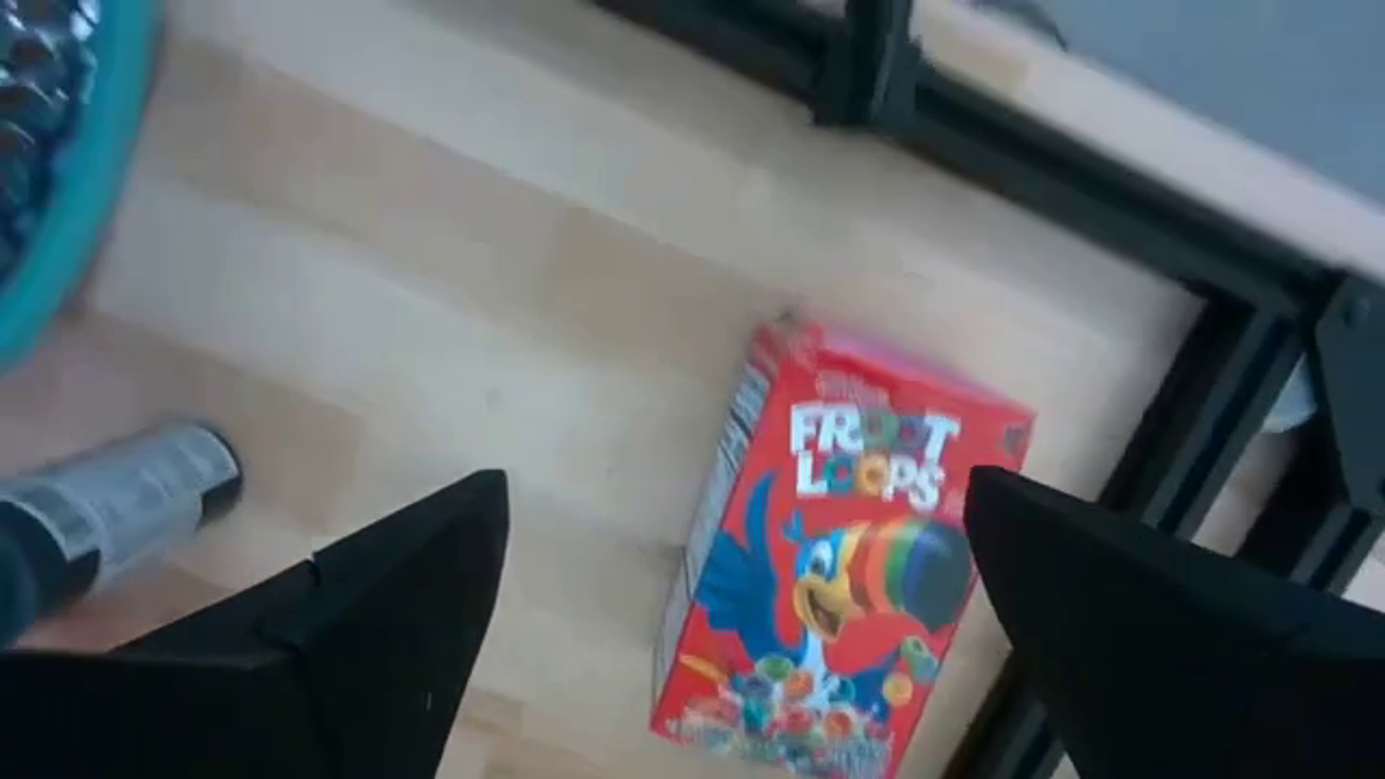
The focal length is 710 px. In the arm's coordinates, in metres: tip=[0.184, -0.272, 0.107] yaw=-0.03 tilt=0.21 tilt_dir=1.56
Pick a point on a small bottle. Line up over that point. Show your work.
Small bottle: at (117, 500)
Where the gripper would land: (725, 386)
Error right in the picture ~ -0.155 m
Error up in the picture ~ -0.022 m
Picture right, in the arm's axes = (cos(yaw), sin(yaw)) = (cos(-0.03), sin(-0.03)) = (1.000, -0.030)
Picture up, in the arm's axes = (-sin(yaw), cos(yaw)) = (0.030, 1.000)
Move = error right * picture right + error up * picture up = -0.155 * (1.000, -0.030) + (-0.022) * (0.030, 1.000) = (-0.156, -0.017) m
Target = tip + move = (0.184, -0.272) + (-0.156, -0.017) = (0.028, -0.289) m
Length of the move = sqrt((-0.156)**2 + (-0.017)**2) = 0.157 m
Already lined up (within 0.02 m)? 0.157 >= 0.02, so no
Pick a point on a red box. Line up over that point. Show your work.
Red box: at (829, 574)
Where the gripper would land: (725, 386)
Error right in the picture ~ 0.027 m
Error up in the picture ~ -0.045 m
Picture right, in the arm's axes = (cos(yaw), sin(yaw)) = (cos(-0.03), sin(-0.03)) = (1.000, -0.030)
Picture up, in the arm's axes = (-sin(yaw), cos(yaw)) = (0.030, 1.000)
Move = error right * picture right + error up * picture up = 0.027 * (1.000, -0.030) + (-0.045) * (0.030, 1.000) = (0.026, -0.046) m
Target = tip + move = (0.184, -0.272) + (0.026, -0.046) = (0.210, -0.318) m
Length of the move = sqrt(0.026**2 + (-0.046)**2) = 0.053 m
Already lined up (within 0.02 m)? 0.053 >= 0.02, so no
